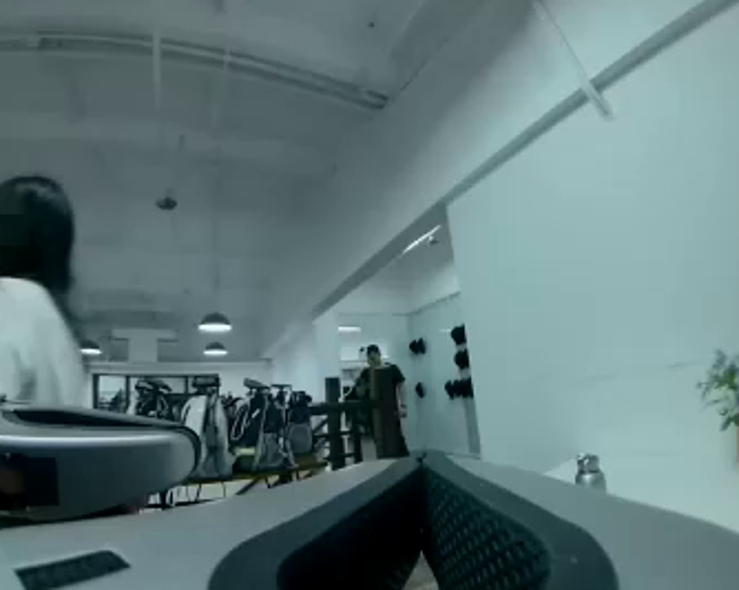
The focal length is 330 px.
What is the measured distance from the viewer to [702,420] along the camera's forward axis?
67.4 cm

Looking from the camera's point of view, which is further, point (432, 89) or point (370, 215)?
point (370, 215)

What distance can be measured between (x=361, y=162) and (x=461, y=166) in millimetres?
1527

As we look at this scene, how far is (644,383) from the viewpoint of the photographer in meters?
0.865

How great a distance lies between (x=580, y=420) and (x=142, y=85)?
378.8 centimetres

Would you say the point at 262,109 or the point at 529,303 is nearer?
the point at 529,303

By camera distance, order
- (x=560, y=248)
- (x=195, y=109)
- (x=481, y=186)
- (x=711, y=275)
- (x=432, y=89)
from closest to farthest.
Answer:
1. (x=711, y=275)
2. (x=560, y=248)
3. (x=481, y=186)
4. (x=432, y=89)
5. (x=195, y=109)

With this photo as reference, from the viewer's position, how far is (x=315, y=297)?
162.26 inches

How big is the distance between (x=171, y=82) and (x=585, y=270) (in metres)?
3.298

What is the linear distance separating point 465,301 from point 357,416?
1.435m

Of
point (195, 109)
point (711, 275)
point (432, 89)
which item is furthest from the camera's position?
point (195, 109)

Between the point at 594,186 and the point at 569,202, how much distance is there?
4.81 inches

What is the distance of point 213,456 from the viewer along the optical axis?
1482 millimetres

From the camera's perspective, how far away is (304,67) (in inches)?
87.98

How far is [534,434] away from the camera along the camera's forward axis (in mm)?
1279

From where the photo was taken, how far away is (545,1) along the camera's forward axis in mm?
1159

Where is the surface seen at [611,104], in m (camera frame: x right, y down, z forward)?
(0.908, -0.746, 0.976)

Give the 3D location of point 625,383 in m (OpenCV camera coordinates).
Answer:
(0.871, 0.312, 0.930)

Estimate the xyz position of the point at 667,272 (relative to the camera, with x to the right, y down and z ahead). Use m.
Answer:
(0.943, -0.072, 0.818)

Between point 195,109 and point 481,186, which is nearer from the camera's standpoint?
point 481,186

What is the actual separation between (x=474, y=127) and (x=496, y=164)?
0.279m

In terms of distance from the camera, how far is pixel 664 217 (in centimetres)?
82.1

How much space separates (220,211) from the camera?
14.024 ft
